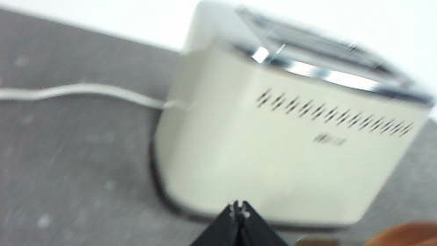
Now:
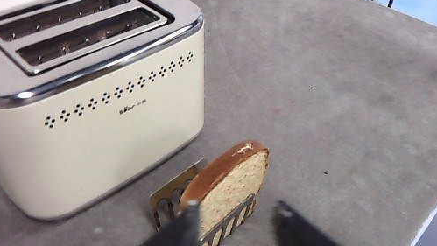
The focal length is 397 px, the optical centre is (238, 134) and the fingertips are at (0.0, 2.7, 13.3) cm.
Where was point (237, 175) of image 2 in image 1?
out of view
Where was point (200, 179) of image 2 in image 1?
[396, 234]
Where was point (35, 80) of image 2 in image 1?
[275, 56]
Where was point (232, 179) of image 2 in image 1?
out of view
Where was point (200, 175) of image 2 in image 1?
[394, 232]
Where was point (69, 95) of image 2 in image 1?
[294, 86]
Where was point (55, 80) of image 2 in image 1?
[291, 65]
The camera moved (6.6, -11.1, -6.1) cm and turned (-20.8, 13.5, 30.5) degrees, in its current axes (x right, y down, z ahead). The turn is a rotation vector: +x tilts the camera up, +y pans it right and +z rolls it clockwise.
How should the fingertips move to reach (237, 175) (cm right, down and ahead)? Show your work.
Match in image 1: out of view, so can't triangulate
Estimated depth ≈ 33.7 cm
Right of the camera = (x - centre x) × depth / focal length = (237 - 238) × 33.7 / 397 = -0.1 cm
Down from the camera = (y - centre y) × depth / focal length = (175 - 134) × 33.7 / 397 = 3.5 cm
From the fingertips = (right, down, depth) - fingertips = (-0.1, 3.5, 33.7) - (0.0, 2.7, 13.3) = (-0.1, 0.8, 20.4) cm
Is that point where the fingertips would close? no
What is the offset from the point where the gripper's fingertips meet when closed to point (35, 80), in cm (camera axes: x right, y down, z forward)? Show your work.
Match in image 1: (275, 56)
Lens distortion: small
With the camera's turn undone = (275, 56) rotated by (20.8, -13.5, -30.5) degrees = (87, -93)
Parallax in y = -93 - 80 = -173 px
Pixels from centre = -93 - 134 = -227 px
Depth = (focal length × move down - pixels from centre × move ahead) / parallax = (397 × (-11.1) - (-227) × (-6.1)) / (-173) = (-4406.7 - 1384.7) / (-173) = -5791.4 / (-173) = 33.5 cm
Right of the camera = (x - centre x) × depth / focal length = (35 - 238) × 33.5 / 397 = -17.1 cm
Down from the camera = (y - centre y) × depth / focal length = (80 - 134) × 33.5 / 397 = -4.6 cm
From the fingertips = (right, down, depth) - fingertips = (-17.1, -4.6, 33.5) - (0.0, 2.7, 13.3) = (-17.1, -7.3, 20.2) cm
Is that point where the fingertips would close? no
